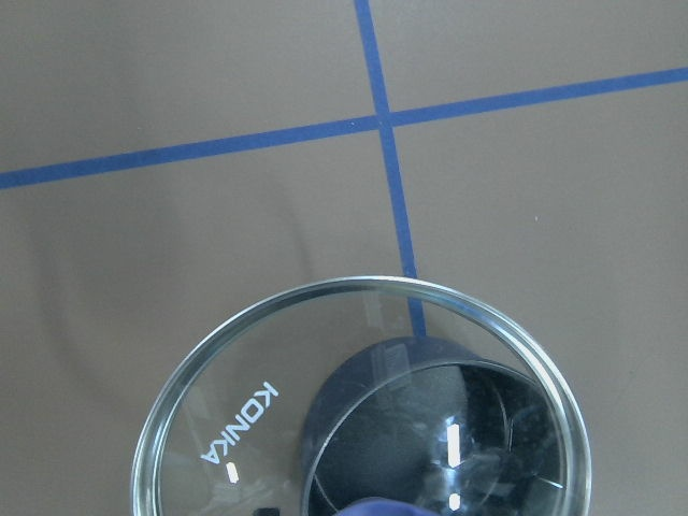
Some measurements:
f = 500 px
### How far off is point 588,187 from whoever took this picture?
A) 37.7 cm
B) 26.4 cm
A)

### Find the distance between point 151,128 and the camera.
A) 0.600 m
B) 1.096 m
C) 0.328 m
C)

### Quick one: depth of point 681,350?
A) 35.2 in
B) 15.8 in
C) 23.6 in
B)

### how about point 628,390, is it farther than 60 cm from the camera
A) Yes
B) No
B)

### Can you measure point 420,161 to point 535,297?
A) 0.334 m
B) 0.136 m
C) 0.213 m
B)

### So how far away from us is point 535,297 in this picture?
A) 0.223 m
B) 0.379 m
B)

